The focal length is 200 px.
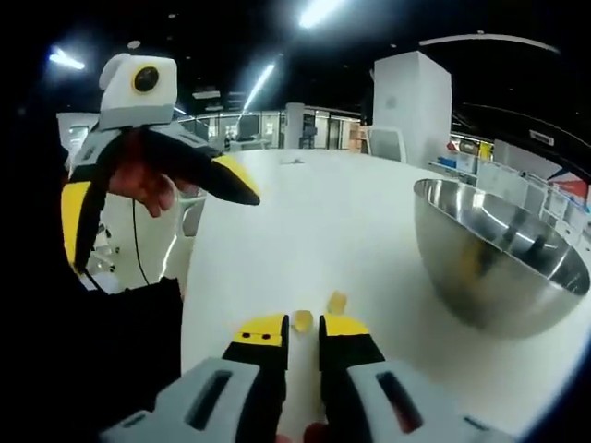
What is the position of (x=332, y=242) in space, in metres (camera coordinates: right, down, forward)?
(0.032, 0.022, 0.218)

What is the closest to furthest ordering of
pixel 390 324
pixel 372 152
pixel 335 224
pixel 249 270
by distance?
pixel 390 324
pixel 249 270
pixel 335 224
pixel 372 152

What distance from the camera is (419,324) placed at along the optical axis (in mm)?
110

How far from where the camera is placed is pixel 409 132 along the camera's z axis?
7.836ft

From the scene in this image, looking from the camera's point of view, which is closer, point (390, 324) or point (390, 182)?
point (390, 324)

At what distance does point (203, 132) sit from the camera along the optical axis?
5503 millimetres

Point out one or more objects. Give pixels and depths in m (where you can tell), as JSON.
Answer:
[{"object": "bowl", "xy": [499, 258]}, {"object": "QQ candy", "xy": [302, 320], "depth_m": 0.120}]

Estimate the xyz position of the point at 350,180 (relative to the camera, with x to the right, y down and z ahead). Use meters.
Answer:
(0.125, -0.117, 0.520)

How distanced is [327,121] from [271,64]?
2.958m

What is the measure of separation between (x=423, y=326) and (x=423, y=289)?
0.044 meters

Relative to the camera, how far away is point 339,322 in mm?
95

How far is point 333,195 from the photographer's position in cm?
38.4

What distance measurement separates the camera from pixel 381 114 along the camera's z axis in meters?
2.797

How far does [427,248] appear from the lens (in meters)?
0.110

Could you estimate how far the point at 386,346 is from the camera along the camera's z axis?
0.098 m

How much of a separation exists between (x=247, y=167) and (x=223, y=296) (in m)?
0.619

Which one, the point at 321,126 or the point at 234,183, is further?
the point at 321,126

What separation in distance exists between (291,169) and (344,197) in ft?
1.099
